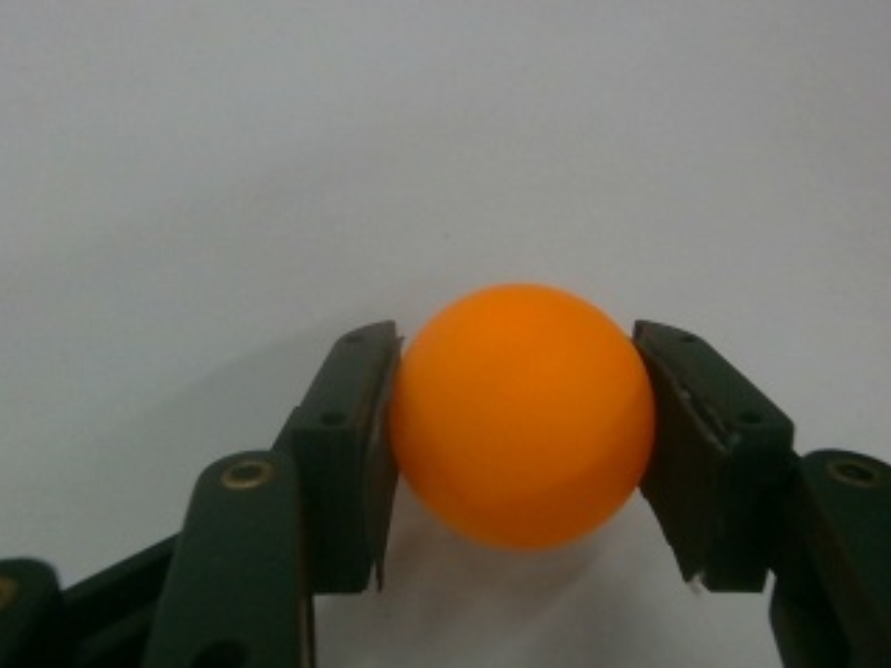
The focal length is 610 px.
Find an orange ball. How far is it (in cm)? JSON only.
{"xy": [524, 396], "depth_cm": 6.9}
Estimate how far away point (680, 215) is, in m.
0.170
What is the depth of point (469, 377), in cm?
7.0
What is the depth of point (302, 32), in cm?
18.0
